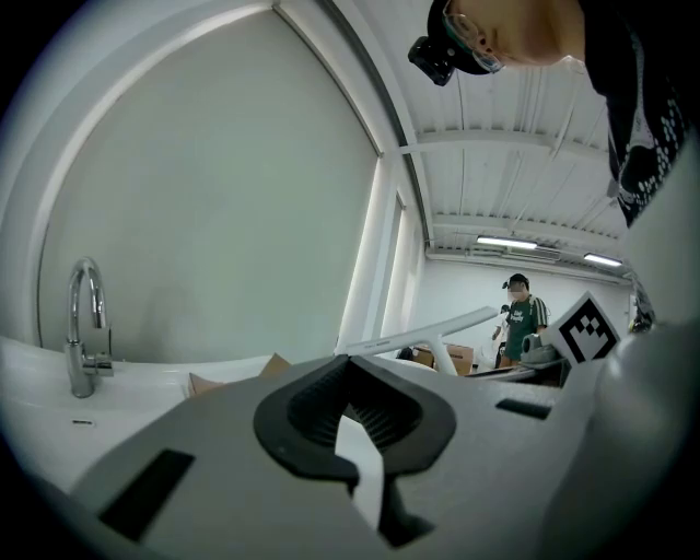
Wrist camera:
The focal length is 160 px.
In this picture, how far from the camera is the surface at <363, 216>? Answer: It's 53.5 inches away.
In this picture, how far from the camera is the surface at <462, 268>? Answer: It's 132.1 inches away.
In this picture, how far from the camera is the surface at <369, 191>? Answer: It's 54.6 inches away.
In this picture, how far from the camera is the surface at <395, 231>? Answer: It's 85.4 inches away.
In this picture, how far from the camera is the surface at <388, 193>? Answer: It's 53.4 inches away.
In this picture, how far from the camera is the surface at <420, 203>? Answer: It's 98.1 inches away.
